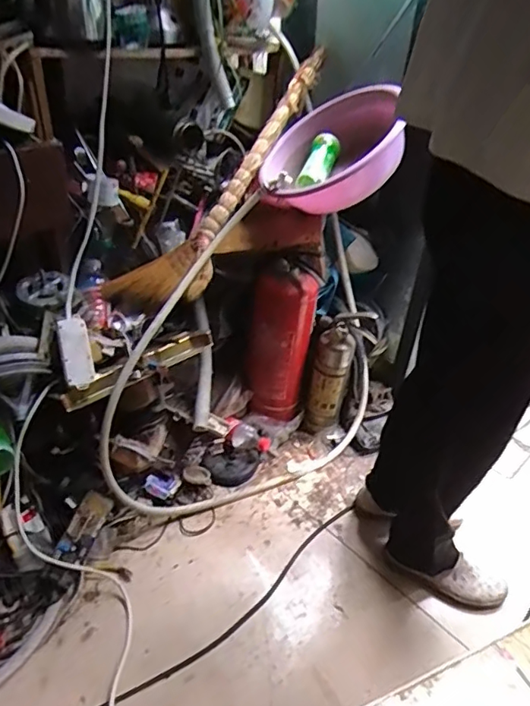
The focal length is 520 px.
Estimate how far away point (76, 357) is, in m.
0.968
